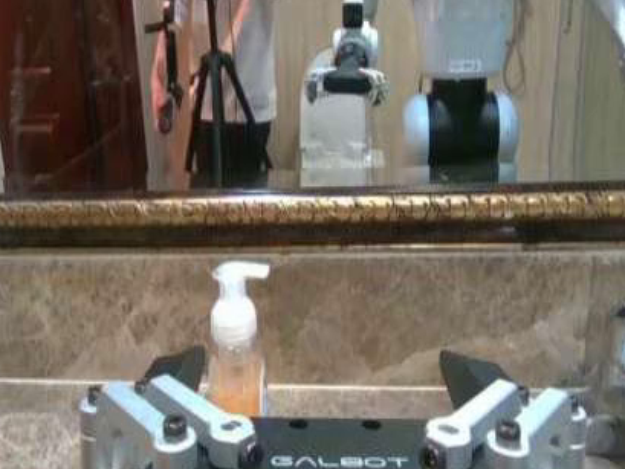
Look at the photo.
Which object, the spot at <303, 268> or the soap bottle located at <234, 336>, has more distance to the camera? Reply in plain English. The spot at <303, 268> is further.
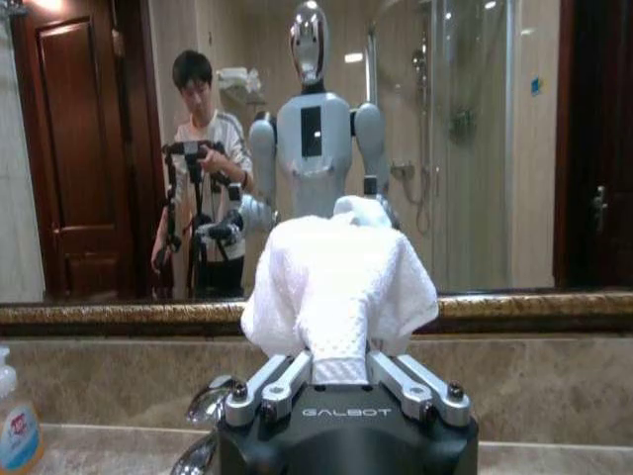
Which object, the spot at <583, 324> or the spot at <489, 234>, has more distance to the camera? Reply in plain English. The spot at <489, 234> is further.
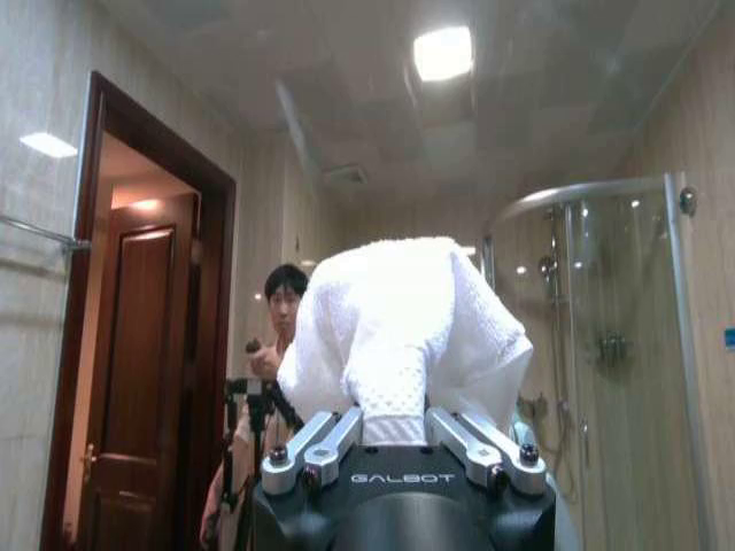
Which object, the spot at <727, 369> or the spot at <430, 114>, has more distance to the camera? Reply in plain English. The spot at <430, 114> is further.
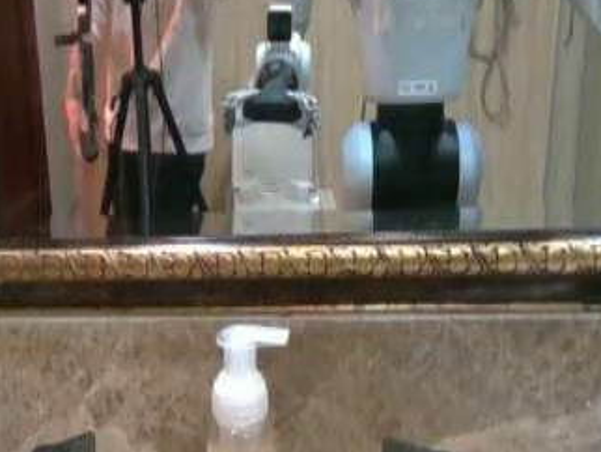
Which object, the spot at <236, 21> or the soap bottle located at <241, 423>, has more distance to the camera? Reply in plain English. The spot at <236, 21> is further.
